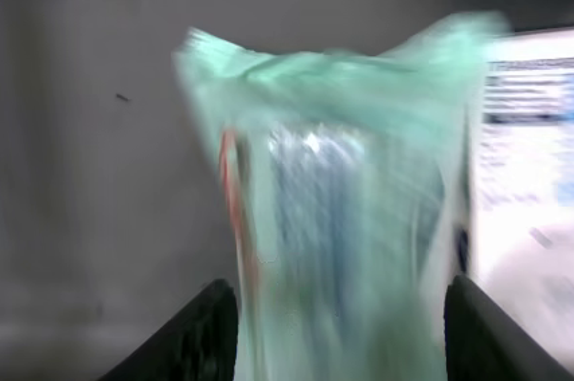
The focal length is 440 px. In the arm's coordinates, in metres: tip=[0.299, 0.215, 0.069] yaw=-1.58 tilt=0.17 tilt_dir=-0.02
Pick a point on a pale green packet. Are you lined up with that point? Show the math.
Pale green packet: pixel (331, 161)
Where the gripper would land: (341, 220)
Gap right in the image ≈ -0.003 m
Gap up in the image ≈ 0.019 m
Image right, in the arm's axes = (cos(yaw), sin(yaw)) = (cos(-1.58), sin(-1.58)) = (-0.009, -1.000)
Image up, in the arm's axes = (-sin(yaw), cos(yaw)) = (1.000, -0.009)
Move = gap right × image right + gap up × image up = -0.003 × (-0.009, -1.000) + 0.019 × (1.000, -0.009) = (0.019, 0.003) m
Goal = tip + move = (0.299, 0.215) + (0.019, 0.003) = (0.318, 0.218) m
Distance to move = √(0.019² + 0.003²) = 0.019 m
Lined up (within 0.02 m)? 0.019 < 0.02, so yes
